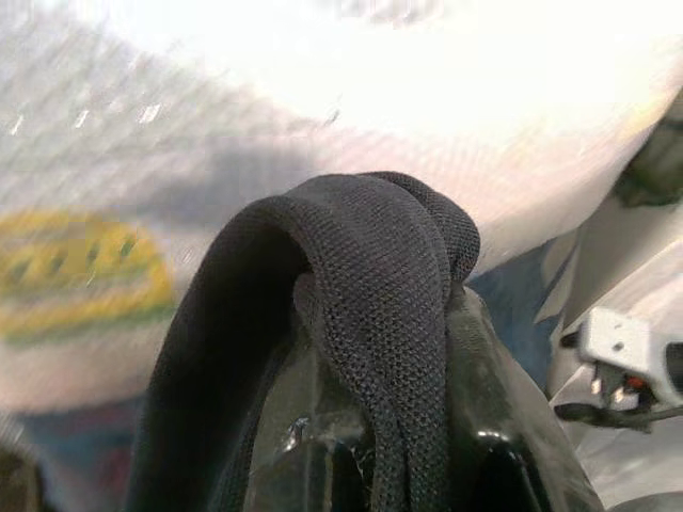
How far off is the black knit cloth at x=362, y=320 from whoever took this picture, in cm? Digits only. 6.0
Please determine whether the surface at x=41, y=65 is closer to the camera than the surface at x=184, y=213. Yes.
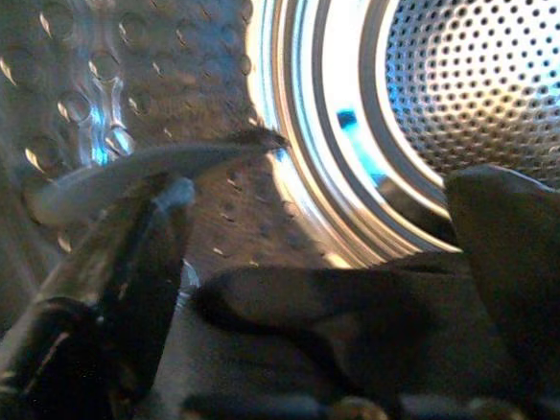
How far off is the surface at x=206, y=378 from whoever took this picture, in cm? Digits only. 7.7
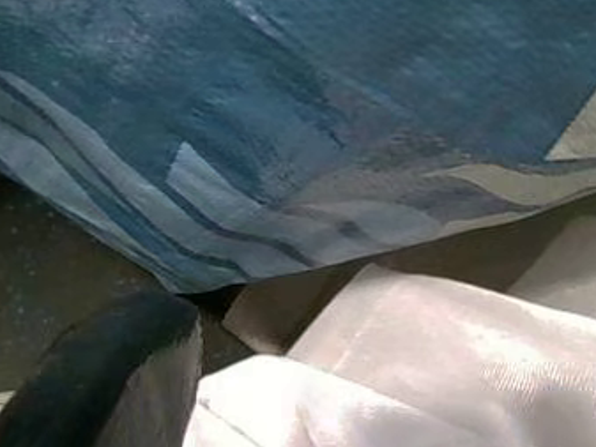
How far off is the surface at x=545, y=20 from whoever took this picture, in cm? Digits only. 14.2
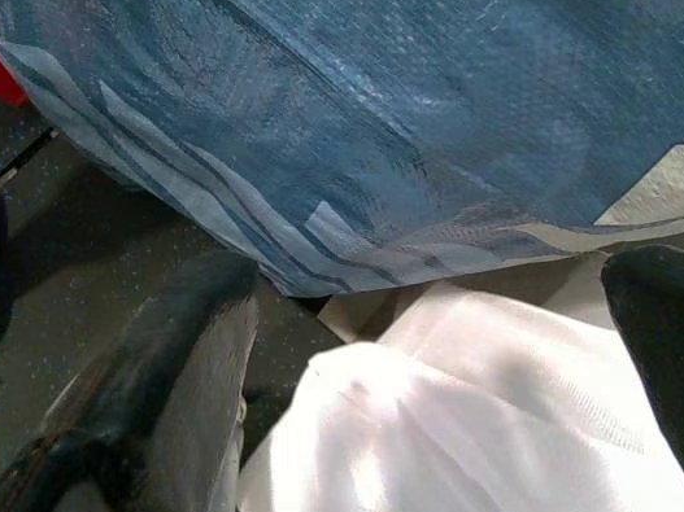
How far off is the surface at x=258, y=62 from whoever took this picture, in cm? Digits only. 18.3
